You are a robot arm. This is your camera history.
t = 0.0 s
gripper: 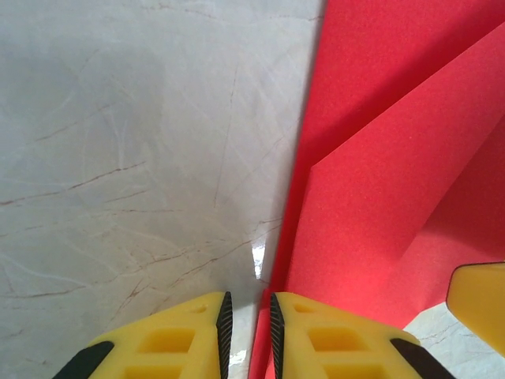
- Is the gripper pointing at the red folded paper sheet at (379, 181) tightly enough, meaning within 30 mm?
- Nope
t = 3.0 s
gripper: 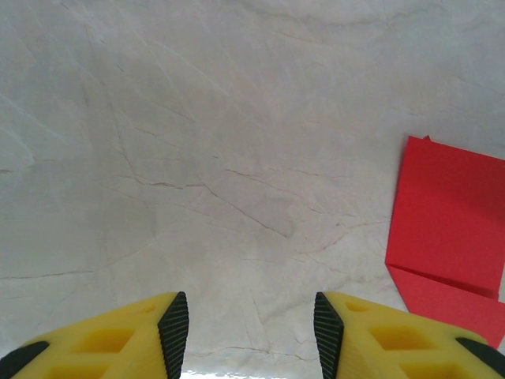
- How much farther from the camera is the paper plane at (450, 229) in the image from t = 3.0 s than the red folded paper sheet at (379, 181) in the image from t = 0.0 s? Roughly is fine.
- 123 mm
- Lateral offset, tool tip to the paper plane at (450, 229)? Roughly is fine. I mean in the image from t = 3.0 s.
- Right by 150 mm
